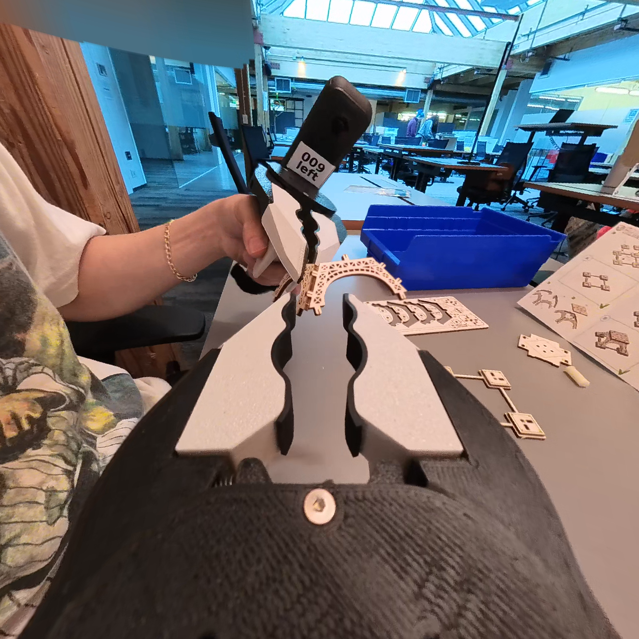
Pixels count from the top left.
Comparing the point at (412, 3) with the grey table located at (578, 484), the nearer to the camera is the grey table located at (578, 484).
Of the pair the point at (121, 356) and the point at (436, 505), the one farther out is the point at (121, 356).
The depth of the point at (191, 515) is 4.8 cm.
